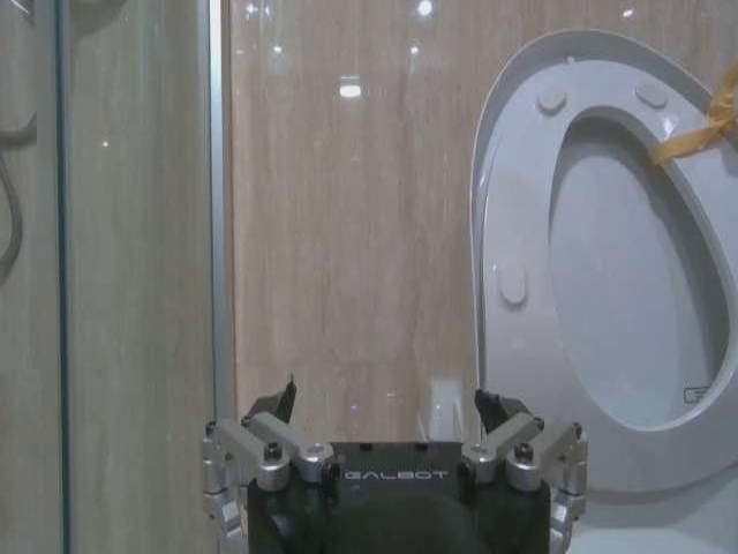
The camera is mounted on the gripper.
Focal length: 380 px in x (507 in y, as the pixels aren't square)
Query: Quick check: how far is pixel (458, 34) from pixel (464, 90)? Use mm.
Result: 91
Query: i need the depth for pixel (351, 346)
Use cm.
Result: 74.8
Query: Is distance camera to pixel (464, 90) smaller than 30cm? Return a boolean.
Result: False
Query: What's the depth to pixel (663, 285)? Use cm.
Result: 47.4
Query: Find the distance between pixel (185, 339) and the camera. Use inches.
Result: 25.9
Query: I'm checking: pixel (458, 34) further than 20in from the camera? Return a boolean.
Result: True
